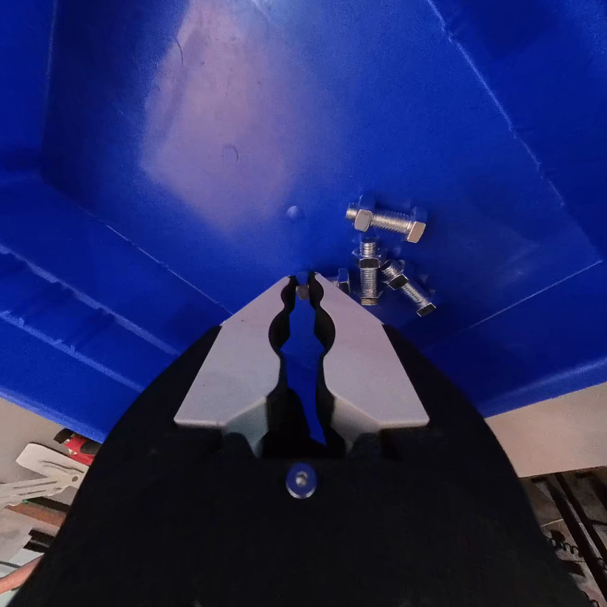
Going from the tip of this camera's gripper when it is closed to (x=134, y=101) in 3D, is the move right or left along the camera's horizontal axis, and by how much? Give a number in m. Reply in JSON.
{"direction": "left", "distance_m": 0.082}

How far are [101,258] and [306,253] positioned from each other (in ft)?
0.408

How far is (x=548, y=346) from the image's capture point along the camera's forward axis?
128 millimetres

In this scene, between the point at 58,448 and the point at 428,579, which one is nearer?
the point at 428,579

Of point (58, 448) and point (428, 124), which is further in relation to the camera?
point (58, 448)

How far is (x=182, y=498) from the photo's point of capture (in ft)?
0.154

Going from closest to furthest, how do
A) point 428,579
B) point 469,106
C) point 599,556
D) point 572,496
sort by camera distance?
1. point 428,579
2. point 469,106
3. point 572,496
4. point 599,556

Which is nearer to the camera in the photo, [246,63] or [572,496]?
[246,63]

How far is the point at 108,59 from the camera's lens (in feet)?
0.379

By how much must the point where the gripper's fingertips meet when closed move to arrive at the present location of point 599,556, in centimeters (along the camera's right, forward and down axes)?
(178.6, 138.6, 154.4)

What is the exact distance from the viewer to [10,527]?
0.992m

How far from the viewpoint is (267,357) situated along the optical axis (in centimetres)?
8.2

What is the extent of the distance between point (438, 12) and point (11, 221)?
0.215m

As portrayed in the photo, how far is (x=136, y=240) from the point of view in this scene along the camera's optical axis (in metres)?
0.171

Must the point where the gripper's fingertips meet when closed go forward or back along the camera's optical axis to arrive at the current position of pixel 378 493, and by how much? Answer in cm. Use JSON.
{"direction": "back", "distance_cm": 10.4}

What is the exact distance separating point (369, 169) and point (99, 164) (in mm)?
150

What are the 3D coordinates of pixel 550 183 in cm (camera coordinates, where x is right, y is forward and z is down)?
(11.1, 11.4, -5.3)

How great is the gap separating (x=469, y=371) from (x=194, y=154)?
19.7cm

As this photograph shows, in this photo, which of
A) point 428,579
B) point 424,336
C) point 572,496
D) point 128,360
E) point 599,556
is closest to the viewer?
point 428,579

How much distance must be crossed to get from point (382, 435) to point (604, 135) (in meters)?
0.109

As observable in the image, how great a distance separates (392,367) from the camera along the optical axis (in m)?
0.078

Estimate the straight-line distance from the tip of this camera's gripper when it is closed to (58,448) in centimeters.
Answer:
68.4

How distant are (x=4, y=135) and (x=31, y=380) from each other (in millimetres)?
121

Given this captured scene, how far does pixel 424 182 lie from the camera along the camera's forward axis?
12.3 cm

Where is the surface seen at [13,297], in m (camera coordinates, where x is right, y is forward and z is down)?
(-0.136, 0.119, -0.003)

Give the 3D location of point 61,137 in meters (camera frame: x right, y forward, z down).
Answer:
(-0.133, 0.140, -0.091)

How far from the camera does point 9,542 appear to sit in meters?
0.984
